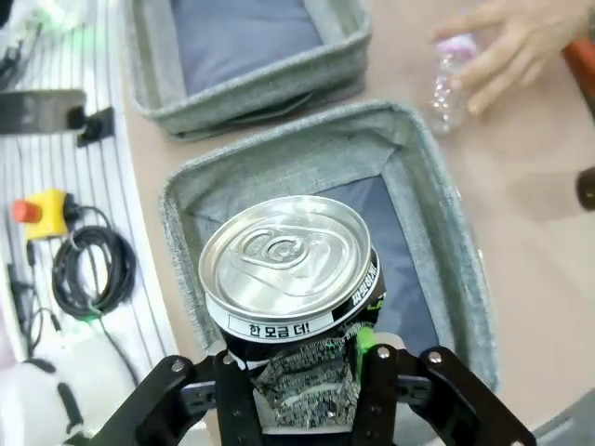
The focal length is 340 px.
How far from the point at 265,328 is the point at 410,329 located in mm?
242

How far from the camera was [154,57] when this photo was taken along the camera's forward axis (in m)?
0.326

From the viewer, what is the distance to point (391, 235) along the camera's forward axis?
31.2cm

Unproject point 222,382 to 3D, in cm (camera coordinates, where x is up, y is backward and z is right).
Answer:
(-4.7, -9.5, -2.3)

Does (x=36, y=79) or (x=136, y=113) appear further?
(x=36, y=79)

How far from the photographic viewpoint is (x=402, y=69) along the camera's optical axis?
1.103 ft

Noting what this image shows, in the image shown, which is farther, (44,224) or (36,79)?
(36,79)

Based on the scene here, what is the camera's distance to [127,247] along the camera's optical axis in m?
0.474

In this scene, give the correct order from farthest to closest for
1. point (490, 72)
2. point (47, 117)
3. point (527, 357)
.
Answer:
point (47, 117) > point (527, 357) > point (490, 72)

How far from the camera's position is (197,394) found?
9.9 centimetres

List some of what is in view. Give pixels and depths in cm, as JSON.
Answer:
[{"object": "basket", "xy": [302, 161], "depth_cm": 31.3}]

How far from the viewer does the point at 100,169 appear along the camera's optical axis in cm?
48.9

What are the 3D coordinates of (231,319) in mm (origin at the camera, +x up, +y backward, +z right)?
(-28, -103, -21)

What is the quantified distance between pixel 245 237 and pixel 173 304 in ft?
0.798

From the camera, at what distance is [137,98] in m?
0.259

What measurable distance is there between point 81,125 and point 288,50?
337mm

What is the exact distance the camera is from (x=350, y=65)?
0.272m

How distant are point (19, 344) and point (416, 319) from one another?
2.062ft
